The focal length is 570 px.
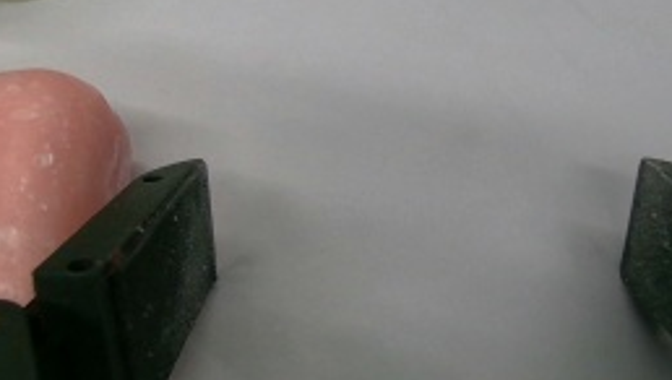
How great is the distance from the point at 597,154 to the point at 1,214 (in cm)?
10.6

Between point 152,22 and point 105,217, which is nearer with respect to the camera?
point 105,217

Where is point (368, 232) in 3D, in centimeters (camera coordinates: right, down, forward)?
(0.6, 0.8, 10.9)

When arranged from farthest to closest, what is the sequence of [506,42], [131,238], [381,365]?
[506,42] → [381,365] → [131,238]

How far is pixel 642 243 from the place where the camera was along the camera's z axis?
85 millimetres

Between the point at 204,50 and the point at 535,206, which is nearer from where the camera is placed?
the point at 535,206

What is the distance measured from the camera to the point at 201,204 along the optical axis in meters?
0.088

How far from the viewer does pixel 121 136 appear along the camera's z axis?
0.294 feet

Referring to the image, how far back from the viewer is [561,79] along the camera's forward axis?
0.121 meters

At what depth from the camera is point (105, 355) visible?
0.206 ft

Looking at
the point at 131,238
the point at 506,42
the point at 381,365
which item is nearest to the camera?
the point at 131,238

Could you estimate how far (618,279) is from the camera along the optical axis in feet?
0.334

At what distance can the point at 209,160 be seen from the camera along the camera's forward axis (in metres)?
0.118

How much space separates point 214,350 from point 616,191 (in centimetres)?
8.2

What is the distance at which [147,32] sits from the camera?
13.3 cm

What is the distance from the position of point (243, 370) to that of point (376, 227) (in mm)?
35

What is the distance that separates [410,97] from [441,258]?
0.037m

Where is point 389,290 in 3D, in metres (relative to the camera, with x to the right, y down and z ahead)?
(0.010, 0.018, 0.104)

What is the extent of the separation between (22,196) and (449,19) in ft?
0.309

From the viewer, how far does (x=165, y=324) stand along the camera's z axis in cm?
7.4

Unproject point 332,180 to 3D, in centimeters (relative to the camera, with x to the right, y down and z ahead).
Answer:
(-0.1, -0.2, 11.4)

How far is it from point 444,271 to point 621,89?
5.8 centimetres

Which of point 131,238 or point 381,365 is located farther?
point 381,365
